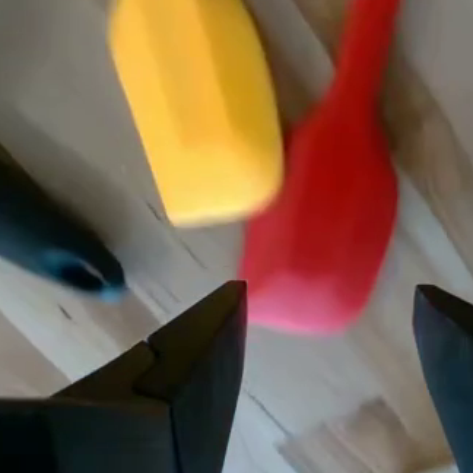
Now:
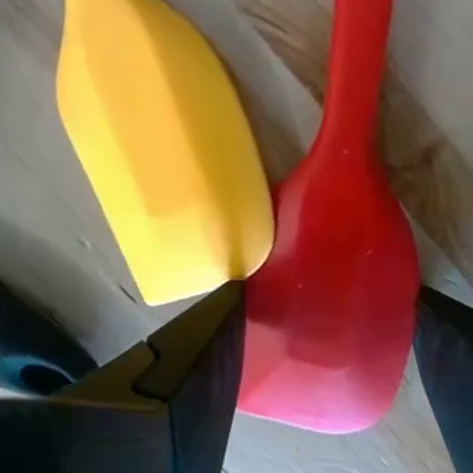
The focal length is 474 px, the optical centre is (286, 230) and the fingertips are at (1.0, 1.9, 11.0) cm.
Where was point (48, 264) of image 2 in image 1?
[89, 183]
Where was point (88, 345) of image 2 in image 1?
[115, 251]
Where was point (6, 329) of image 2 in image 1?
[50, 230]
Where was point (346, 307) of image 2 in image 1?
[335, 233]
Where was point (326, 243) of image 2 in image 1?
[326, 183]
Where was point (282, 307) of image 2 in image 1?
[283, 229]
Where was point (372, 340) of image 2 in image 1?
[353, 261]
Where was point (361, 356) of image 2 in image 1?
[345, 273]
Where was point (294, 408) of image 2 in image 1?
[283, 313]
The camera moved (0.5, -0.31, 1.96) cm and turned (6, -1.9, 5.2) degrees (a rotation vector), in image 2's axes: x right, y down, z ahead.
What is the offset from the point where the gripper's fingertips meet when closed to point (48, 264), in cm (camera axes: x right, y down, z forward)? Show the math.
In image 1: (89, 183)
Lens distortion: small
Without the rotation = (89, 183) rotated by (-6, 1.9, -5.2) degrees = (107, 250)
Shift in x = 107 - 48 = 59 px
Pixels from centre = 107 - 286 = -179 px
Depth = (focal length × move right - pixels from centre × move ahead) / shift = (474 × 0.5 - (-179) × 1.96) / 59 = (237 - (-350.84)) / 59 = 587.84 / 59 = 10.0 cm
Right of the camera = (x - centre x) × depth / focal length = (48 - 286) × 10.0 / 474 = -5.0 cm
Down from the camera = (y - centre y) × depth / focal length = (264 - 230) × 10.0 / 474 = 0.7 cm
From the fingertips = (right, down, depth) - fingertips = (-5.0, 0.7, 10.0) - (1.0, 1.9, 11.0) = (-6.0, -1.2, -1.0) cm
Between the fingers? no
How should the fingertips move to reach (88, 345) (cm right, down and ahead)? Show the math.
In image 1: (115, 251)
Lens distortion: small
Without the rotation = (115, 251) rotated by (-6, 1.9, -5.2) degrees = (135, 315)
Shift in x = 135 - 88 = 47 px
Pixels from centre = 135 - 286 = -151 px
Depth = (focal length × move right - pixels from centre × move ahead) / shift = (474 × 0.5 - (-151) × 1.96) / 47 = (237 - (-295.96)) / 47 = 532.96 / 47 = 11.3 cm
Right of the camera = (x - centre x) × depth / focal length = (88 - 286) × 11.3 / 474 = -4.7 cm
Down from the camera = (y - centre y) × depth / focal length = (345 - 230) × 11.3 / 474 = 2.7 cm
From the fingertips = (right, down, depth) - fingertips = (-4.7, 2.7, 11.3) - (1.0, 1.9, 11.0) = (-5.7, 0.8, 0.3) cm
Between the fingers? no
